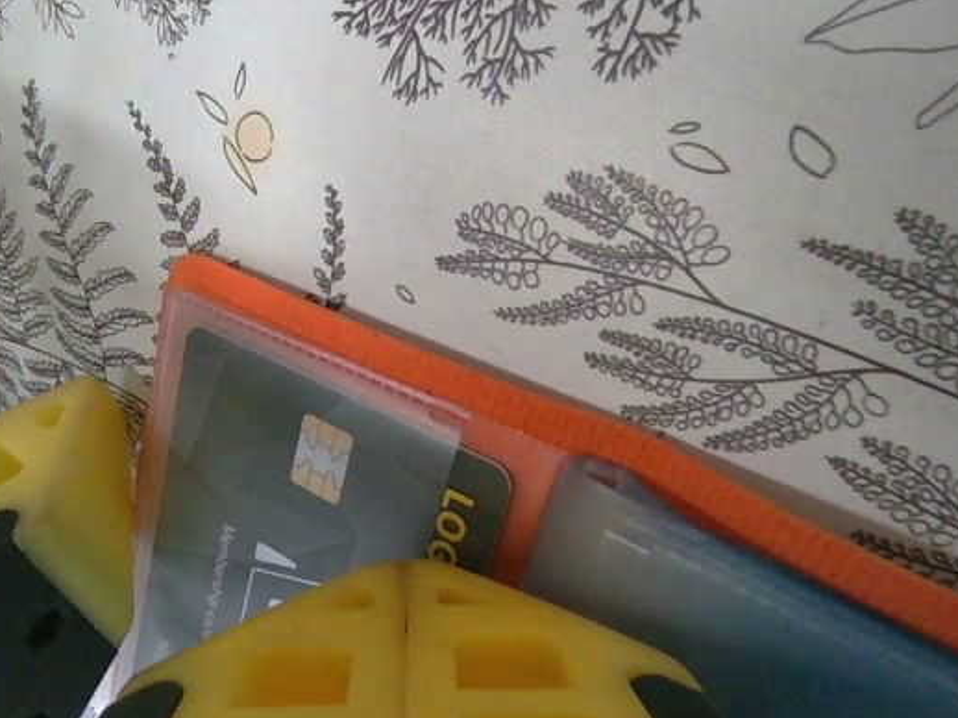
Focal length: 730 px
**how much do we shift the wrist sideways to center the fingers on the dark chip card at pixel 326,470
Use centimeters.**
left: 1.1 cm

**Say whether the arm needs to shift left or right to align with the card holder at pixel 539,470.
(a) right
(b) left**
(a) right

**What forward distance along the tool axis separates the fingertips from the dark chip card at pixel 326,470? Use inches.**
0.6 in

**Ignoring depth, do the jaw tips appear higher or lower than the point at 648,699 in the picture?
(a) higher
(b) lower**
(a) higher

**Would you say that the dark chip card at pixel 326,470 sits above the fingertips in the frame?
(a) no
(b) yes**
(b) yes

